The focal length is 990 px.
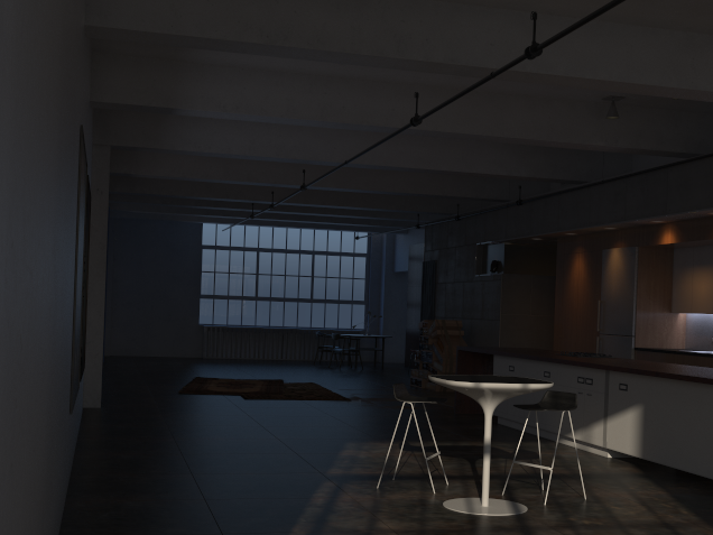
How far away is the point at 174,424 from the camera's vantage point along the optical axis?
1160cm

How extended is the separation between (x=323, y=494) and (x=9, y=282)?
5.54 m

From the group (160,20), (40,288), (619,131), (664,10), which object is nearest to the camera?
(40,288)

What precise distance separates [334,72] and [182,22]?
3.30 meters

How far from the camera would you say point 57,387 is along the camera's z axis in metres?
5.09

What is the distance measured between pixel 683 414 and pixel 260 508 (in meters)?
4.01

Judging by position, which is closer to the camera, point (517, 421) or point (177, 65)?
point (177, 65)

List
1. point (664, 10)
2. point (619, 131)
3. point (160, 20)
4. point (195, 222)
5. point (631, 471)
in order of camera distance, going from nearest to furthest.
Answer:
1. point (160, 20)
2. point (664, 10)
3. point (631, 471)
4. point (619, 131)
5. point (195, 222)

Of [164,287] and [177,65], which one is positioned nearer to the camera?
[177,65]

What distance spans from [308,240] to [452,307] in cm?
861

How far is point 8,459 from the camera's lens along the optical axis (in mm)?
2431

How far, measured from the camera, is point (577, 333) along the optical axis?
15.3 m

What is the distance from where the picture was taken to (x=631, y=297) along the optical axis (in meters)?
13.7

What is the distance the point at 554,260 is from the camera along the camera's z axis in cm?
1756

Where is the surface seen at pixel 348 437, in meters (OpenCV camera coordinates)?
(-0.09, 1.89, 10.92)

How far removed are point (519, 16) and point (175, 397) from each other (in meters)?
8.72

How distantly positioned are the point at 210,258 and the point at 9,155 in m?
24.6

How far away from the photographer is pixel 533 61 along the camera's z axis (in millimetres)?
8400

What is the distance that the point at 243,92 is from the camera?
10.7m

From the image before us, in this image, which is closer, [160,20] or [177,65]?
[160,20]

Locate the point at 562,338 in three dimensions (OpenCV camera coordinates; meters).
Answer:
(3.29, 1.13, 15.81)

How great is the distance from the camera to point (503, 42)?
8.35 m

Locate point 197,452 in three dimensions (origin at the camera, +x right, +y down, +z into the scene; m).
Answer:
(-1.52, 1.77, 9.46)
